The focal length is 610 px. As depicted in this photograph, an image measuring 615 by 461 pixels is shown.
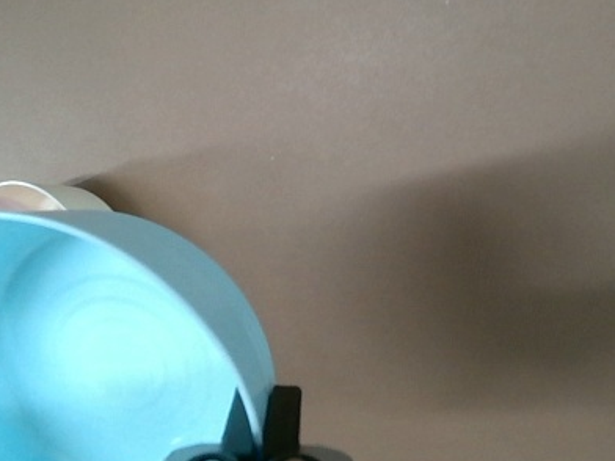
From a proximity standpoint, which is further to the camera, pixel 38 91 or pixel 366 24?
pixel 38 91

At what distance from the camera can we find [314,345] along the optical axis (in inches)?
13.55

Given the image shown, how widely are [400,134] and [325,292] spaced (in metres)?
0.10

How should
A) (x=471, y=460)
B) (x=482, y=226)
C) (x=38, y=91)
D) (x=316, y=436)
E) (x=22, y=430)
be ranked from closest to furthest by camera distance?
1. (x=22, y=430)
2. (x=482, y=226)
3. (x=471, y=460)
4. (x=316, y=436)
5. (x=38, y=91)

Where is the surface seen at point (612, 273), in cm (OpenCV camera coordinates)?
(13.6, 1.9, 26.9)

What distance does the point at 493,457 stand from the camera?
0.31 meters

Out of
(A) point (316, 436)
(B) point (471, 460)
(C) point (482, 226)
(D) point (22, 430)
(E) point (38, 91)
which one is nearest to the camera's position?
(D) point (22, 430)

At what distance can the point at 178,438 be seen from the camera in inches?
7.39

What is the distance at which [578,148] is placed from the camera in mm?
264

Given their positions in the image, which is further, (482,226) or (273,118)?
(273,118)

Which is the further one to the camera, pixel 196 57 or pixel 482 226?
pixel 196 57

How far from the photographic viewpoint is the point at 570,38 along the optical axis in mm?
255

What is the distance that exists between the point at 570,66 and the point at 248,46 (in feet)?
0.53

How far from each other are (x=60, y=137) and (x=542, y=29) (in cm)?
29.5

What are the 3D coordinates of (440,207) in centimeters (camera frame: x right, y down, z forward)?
(6.5, -1.1, 29.6)

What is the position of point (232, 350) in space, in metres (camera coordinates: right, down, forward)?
(-0.016, 0.026, 0.132)

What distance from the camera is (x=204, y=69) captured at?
33.5 centimetres

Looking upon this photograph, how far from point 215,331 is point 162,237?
34 mm

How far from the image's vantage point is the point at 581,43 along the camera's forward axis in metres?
0.25

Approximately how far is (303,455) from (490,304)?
0.19 meters

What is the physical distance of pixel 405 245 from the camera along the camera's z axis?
30.8 cm

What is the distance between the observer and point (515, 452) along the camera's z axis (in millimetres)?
308

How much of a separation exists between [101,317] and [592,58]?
0.22m
